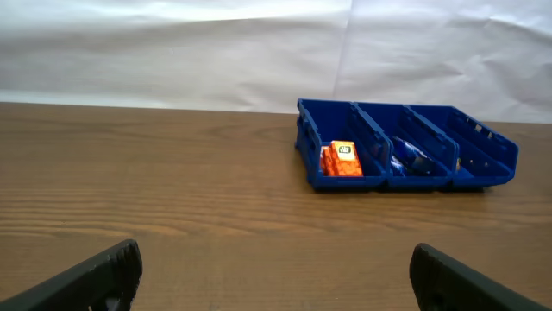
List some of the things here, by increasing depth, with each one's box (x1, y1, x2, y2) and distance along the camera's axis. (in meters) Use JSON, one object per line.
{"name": "orange snack box", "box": [329, 141, 363, 176], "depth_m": 0.399}
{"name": "orange snack box", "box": [322, 146, 337, 176], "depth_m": 0.403}
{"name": "dark blue snack packet", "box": [391, 136, 436, 175], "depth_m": 0.413}
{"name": "dark blue snack packet", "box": [391, 156, 408, 176], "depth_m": 0.423}
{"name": "blue plastic bin", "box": [410, 105, 518, 187], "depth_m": 0.430}
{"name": "blue plastic bin", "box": [356, 103, 458, 188], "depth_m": 0.492}
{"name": "blue plastic bin", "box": [296, 99, 390, 189], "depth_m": 0.496}

